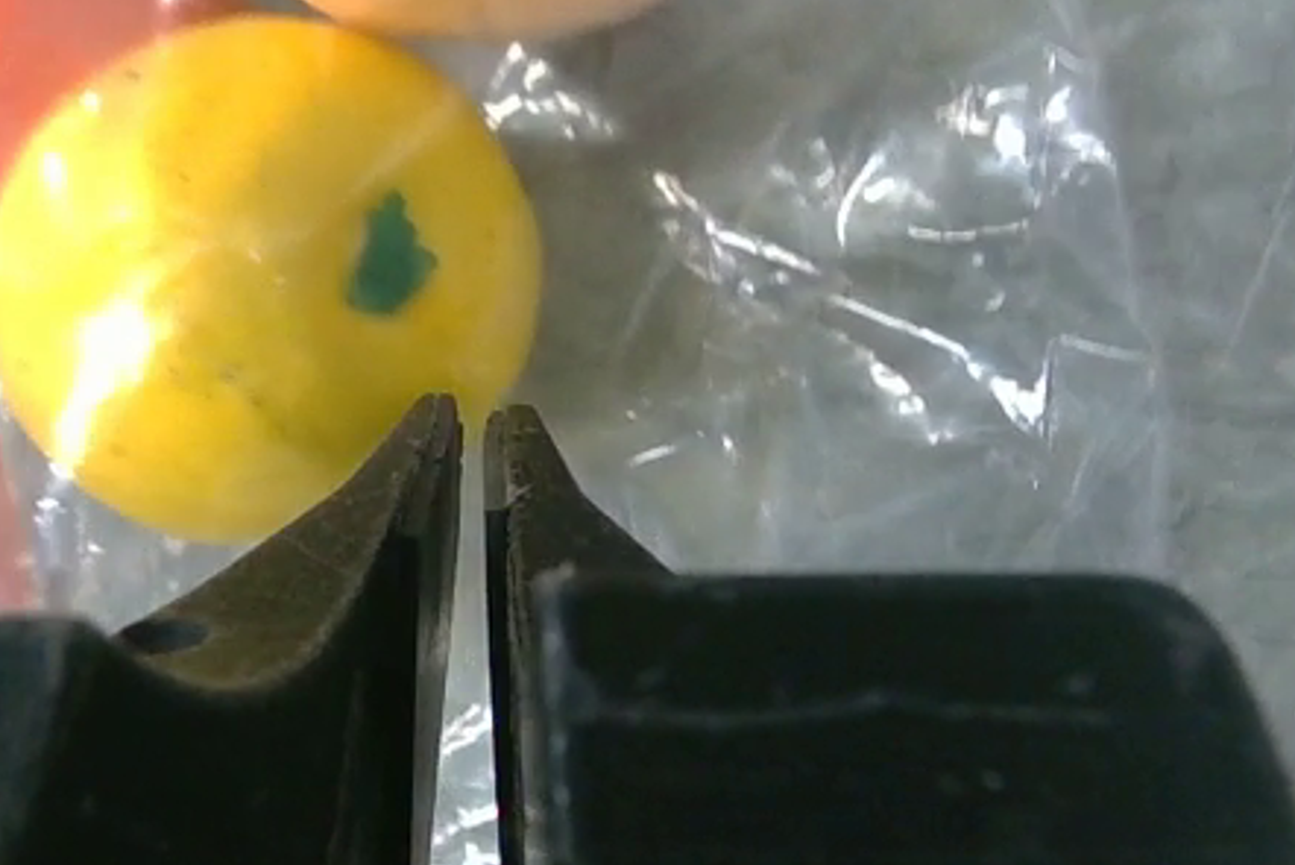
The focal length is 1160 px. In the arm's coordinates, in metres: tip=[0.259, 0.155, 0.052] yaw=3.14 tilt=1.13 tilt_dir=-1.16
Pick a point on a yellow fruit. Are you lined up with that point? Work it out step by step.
Yellow fruit: at (265, 236)
Going straight down, the gripper lands at: (661, 412)
Error right in the picture ≈ -0.021 m
Error up in the picture ≈ 0.023 m
Picture right, in the arm's axes = (cos(yaw), sin(yaw)) = (cos(3.14), sin(3.14)) = (-1.000, 0.002)
Picture up, in the arm's axes = (-sin(yaw), cos(yaw)) = (-0.002, -1.000)
Move = error right * picture right + error up * picture up = -0.021 * (-1.000, 0.002) + 0.023 * (-0.002, -1.000) = (0.021, -0.023) m
Goal = tip + move = (0.259, 0.155) + (0.021, -0.023) = (0.280, 0.132) m
Length of the move = sqrt(0.021^2 + (-0.023)^2) = 0.031 m
Lined up (within 0.02 m)? 0.031 >= 0.02, so no
